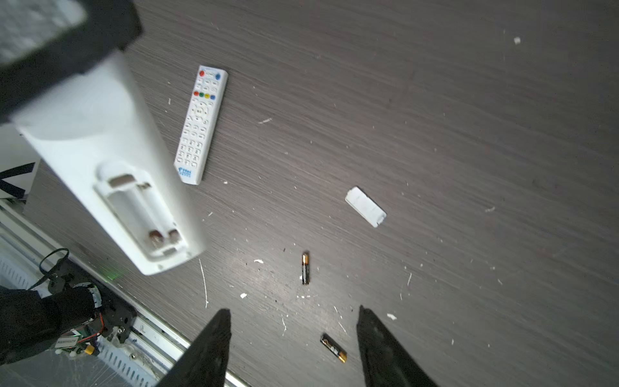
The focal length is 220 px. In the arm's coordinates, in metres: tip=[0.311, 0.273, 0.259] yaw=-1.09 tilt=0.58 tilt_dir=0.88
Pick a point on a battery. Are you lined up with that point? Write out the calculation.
Battery: pixel (327, 342)
Where the gripper would land: (332, 241)
Error right in the picture: about -0.009 m
Error up in the picture: about -0.141 m
Picture right, in the arm's axes = (cos(yaw), sin(yaw)) = (cos(-1.09), sin(-1.09)) = (0.462, -0.887)
Picture up, in the arm's axes = (-sin(yaw), cos(yaw)) = (0.887, 0.462)
Move = error right * picture right + error up * picture up = -0.009 * (0.462, -0.887) + (-0.141) * (0.887, 0.462) = (-0.129, -0.057) m
Goal = tip + move = (0.311, 0.273) + (-0.129, -0.057) = (0.182, 0.216) m
Length of the move = sqrt((-0.129)^2 + (-0.057)^2) = 0.141 m
Lined up (within 0.02 m)? 0.141 >= 0.02, so no
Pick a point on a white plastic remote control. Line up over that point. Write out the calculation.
White plastic remote control: pixel (201, 120)
Where the gripper would land: (332, 241)
Error right in the picture: about -0.208 m
Error up in the picture: about 0.183 m
Picture right, in the arm's axes = (cos(yaw), sin(yaw)) = (cos(-1.09), sin(-1.09)) = (0.462, -0.887)
Picture up, in the arm's axes = (-sin(yaw), cos(yaw)) = (0.887, 0.462)
Move = error right * picture right + error up * picture up = -0.208 * (0.462, -0.887) + 0.183 * (0.887, 0.462) = (0.066, 0.269) m
Goal = tip + move = (0.311, 0.273) + (0.066, 0.269) = (0.377, 0.542) m
Length of the move = sqrt(0.066^2 + 0.269^2) = 0.277 m
Already lined up (within 0.02 m)? 0.277 >= 0.02, so no
